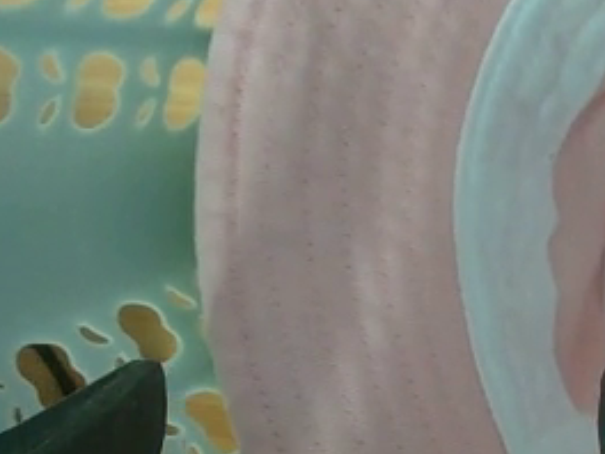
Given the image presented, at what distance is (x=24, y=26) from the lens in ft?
0.506

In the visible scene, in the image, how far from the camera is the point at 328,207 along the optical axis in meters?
0.178

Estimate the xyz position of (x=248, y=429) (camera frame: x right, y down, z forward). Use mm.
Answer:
(-10, 38, 166)

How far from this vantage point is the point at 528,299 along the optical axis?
19.5 cm

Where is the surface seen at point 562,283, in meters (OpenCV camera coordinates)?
(0.062, 0.013, 0.207)

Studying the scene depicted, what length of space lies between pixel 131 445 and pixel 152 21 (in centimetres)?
7.9

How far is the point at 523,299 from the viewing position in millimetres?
194

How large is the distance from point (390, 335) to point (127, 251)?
5.4 centimetres

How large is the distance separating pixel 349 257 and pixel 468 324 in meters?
0.030

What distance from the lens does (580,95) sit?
0.628 ft

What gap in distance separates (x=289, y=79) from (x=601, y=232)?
0.309 ft

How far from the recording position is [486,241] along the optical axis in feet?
0.627

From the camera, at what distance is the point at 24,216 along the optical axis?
16.6 cm

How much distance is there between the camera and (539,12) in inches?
6.93

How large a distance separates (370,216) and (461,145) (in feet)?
0.083

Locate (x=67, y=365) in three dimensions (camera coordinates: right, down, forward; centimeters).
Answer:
(-4.1, 2.5, 16.2)

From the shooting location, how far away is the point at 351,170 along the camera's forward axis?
18.0 cm
